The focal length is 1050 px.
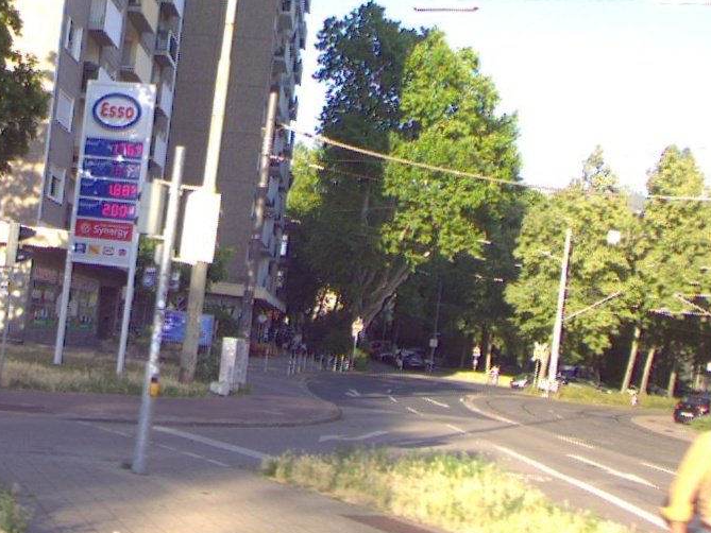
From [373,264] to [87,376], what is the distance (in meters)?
55.7

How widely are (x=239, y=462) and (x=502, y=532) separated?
4713 millimetres

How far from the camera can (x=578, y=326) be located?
7637cm

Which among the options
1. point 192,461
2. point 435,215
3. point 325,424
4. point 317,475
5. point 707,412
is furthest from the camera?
point 435,215

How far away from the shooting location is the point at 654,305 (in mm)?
78241

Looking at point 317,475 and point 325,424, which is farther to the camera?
point 325,424

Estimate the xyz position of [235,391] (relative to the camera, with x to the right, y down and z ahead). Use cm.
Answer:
(-309, 311, 2727)

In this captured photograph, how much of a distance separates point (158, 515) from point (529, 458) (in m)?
14.2

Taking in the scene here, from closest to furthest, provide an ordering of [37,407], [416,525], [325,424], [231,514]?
[231,514] → [416,525] → [37,407] → [325,424]

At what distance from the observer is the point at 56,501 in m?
8.72

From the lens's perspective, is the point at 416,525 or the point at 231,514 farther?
the point at 416,525

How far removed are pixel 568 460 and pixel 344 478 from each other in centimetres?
1150

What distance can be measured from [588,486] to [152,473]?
843 cm

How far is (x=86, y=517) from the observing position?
8285 mm

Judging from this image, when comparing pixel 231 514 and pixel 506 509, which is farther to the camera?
pixel 506 509

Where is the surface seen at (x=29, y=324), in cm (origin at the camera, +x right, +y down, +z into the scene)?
(-1210, 204, 3786)

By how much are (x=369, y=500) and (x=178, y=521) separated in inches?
131

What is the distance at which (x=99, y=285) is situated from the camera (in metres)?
48.9

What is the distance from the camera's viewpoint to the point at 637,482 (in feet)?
64.9

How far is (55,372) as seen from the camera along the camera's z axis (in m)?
22.8

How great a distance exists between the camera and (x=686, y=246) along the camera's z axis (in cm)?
7882

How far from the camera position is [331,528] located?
32.0 feet

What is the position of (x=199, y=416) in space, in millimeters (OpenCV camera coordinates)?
(-2999, 2814, 20238)
